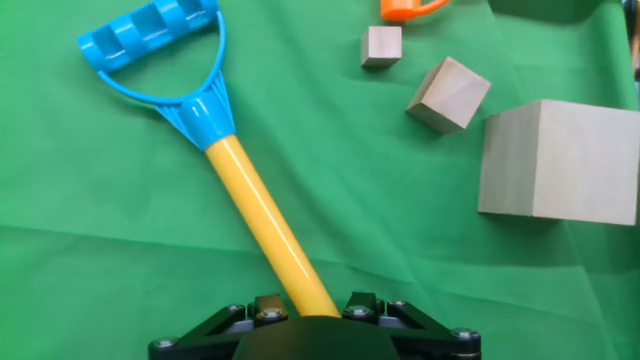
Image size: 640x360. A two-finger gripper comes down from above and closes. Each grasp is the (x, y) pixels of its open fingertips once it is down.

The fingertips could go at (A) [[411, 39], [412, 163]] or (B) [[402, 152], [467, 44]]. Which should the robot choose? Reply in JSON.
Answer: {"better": "B", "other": "blocked"}

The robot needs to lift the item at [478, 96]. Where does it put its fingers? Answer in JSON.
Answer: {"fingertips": [[404, 145], [472, 55]]}

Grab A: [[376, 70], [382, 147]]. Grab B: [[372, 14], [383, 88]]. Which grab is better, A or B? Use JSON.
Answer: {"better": "B", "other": "finger_hits_object"}

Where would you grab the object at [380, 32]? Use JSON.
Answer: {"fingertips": [[343, 49], [411, 52]]}

